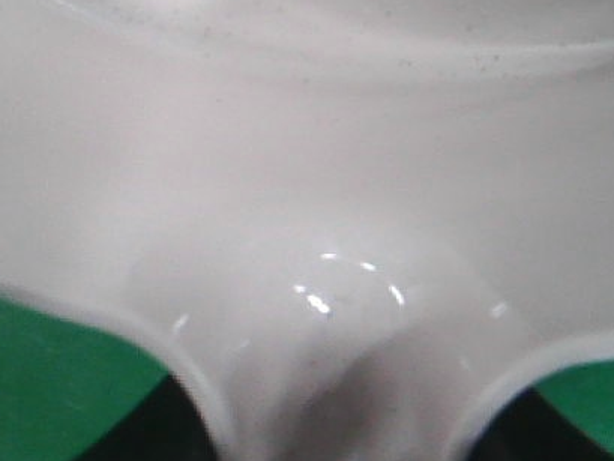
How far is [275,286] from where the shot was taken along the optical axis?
0.345 feet

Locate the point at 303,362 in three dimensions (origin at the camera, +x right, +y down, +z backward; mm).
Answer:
(0, 17, -99)

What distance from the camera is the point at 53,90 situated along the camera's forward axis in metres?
0.121

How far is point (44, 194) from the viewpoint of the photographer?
0.348 ft

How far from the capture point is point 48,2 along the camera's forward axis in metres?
0.139

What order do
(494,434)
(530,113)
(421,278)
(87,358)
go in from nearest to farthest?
(494,434)
(421,278)
(530,113)
(87,358)

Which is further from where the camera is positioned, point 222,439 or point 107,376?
point 107,376

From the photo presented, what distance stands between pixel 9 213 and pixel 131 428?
0.037 m

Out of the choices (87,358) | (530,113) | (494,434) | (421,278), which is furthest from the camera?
(87,358)

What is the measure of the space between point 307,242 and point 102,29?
2.52 inches

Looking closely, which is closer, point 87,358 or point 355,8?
point 355,8

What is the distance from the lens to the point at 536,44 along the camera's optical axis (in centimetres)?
14.5

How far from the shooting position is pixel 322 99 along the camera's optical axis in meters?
0.141

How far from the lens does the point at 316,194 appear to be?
11.7 centimetres

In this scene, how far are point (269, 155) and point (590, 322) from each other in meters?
0.058

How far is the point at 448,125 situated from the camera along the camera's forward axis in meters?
0.134

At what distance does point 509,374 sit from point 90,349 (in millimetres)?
146

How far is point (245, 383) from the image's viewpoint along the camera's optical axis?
9.3cm

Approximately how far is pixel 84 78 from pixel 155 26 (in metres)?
0.021

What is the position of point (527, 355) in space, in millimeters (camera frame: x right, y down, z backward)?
(26, 15, -88)

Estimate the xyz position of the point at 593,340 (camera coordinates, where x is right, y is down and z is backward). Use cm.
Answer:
(3.7, 1.4, -9.5)

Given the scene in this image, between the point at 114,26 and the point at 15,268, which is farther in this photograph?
the point at 114,26

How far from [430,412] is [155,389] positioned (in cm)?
3.4
